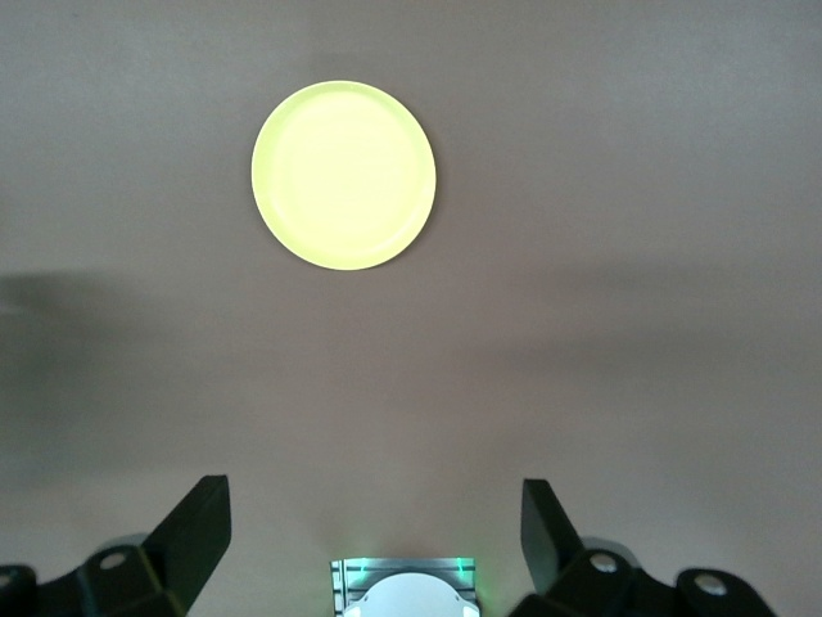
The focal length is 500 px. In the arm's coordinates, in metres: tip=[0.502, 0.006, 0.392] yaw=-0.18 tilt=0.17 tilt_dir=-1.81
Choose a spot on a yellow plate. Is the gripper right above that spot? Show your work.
Yellow plate: at (343, 174)
Where the gripper would land: (403, 263)
Error right in the picture ≈ -0.059 m
Error up in the picture ≈ 0.096 m
Picture right, in the arm's axes = (cos(yaw), sin(yaw)) = (cos(-0.18), sin(-0.18)) = (0.984, -0.179)
Picture up, in the arm's axes = (-sin(yaw), cos(yaw)) = (0.179, 0.984)
Move = error right × picture right + error up × picture up = -0.059 × (0.984, -0.179) + 0.096 × (0.179, 0.984) = (-0.041, 0.105) m
New position = tip + move = (0.502, 0.006) + (-0.041, 0.105) = (0.461, 0.111) m
Length of the move = √((-0.041)² + 0.105²) = 0.113 m
Lined up (within 0.02 m)? 0.113 ≥ 0.02, so no
